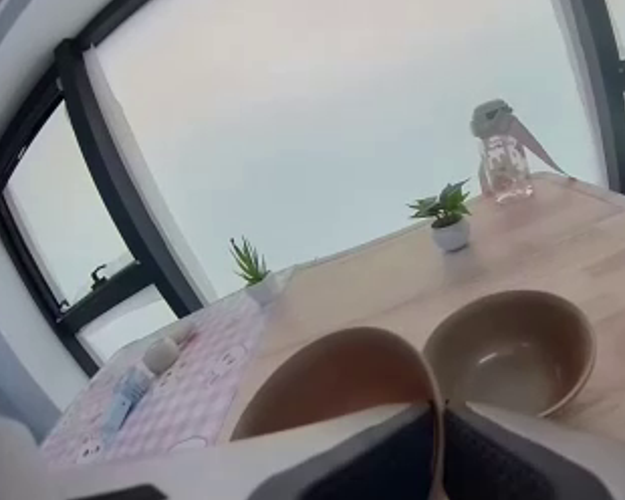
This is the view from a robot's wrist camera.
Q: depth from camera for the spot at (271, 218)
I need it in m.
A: 1.098
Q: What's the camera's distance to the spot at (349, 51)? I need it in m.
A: 0.839
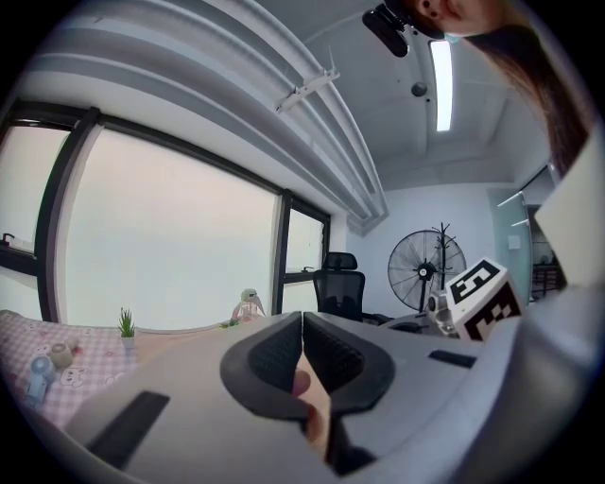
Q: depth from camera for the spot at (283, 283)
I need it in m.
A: 1.340
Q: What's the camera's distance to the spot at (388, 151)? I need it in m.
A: 2.381
